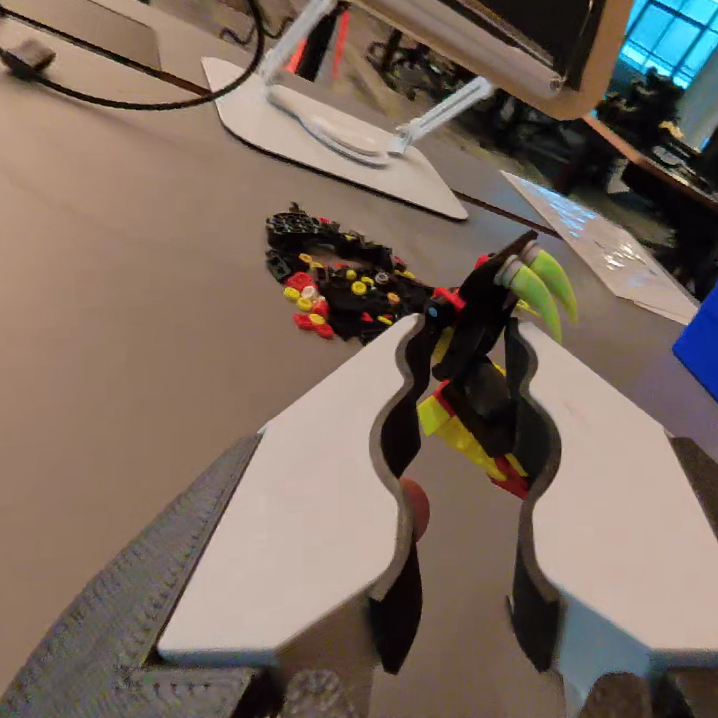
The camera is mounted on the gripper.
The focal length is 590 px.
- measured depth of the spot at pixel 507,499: 26.6 cm.
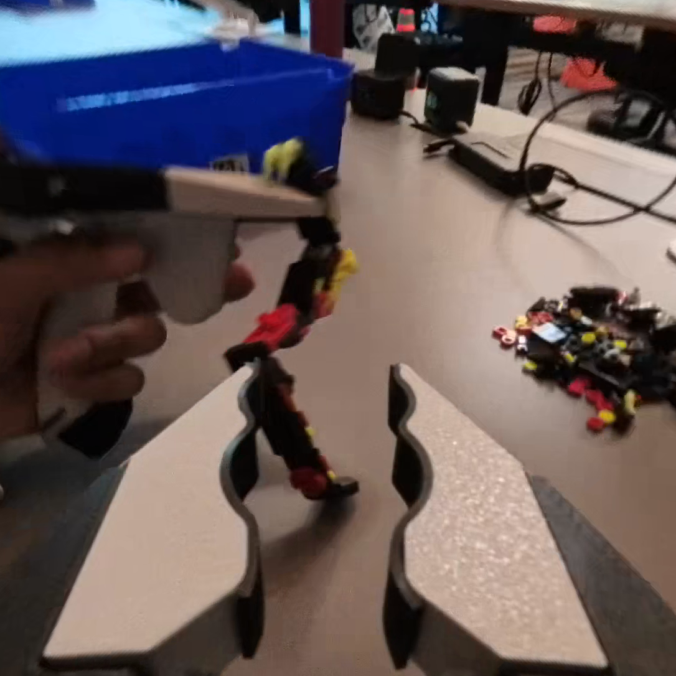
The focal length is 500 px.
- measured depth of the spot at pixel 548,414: 27.8 cm.
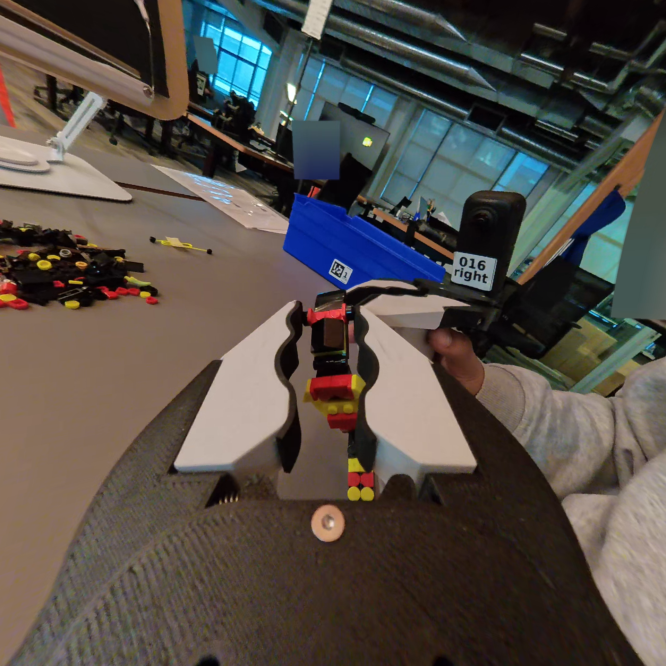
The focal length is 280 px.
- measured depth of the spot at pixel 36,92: 322.0 cm.
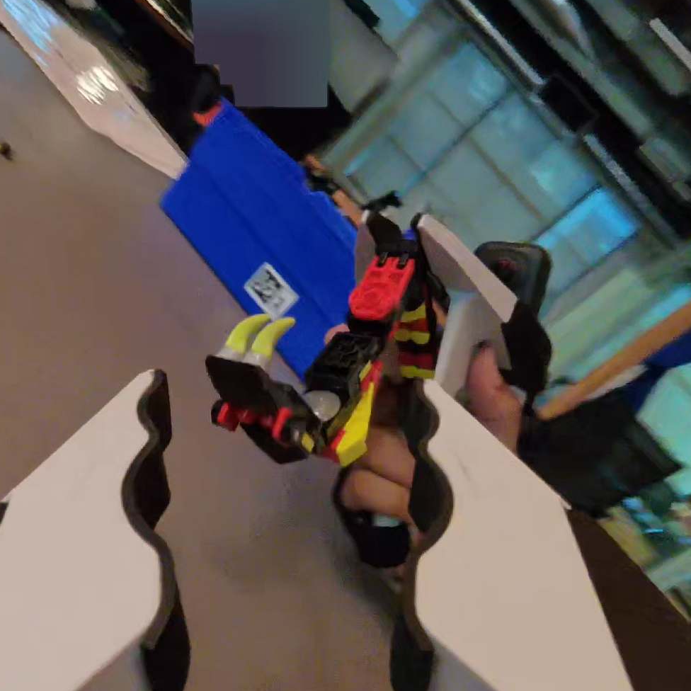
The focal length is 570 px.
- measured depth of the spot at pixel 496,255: 35.1 cm.
